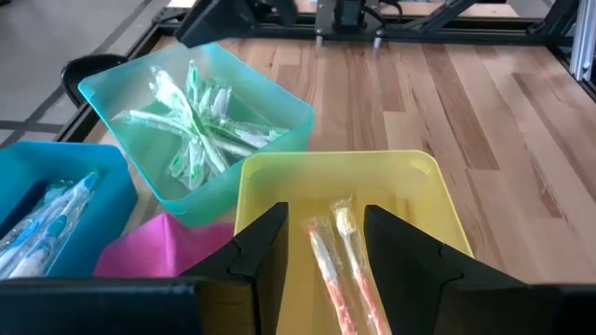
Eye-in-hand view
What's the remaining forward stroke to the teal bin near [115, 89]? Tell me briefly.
About 30.9 cm along the axis.

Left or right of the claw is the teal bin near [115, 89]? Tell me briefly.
The teal bin near [115, 89]? left.

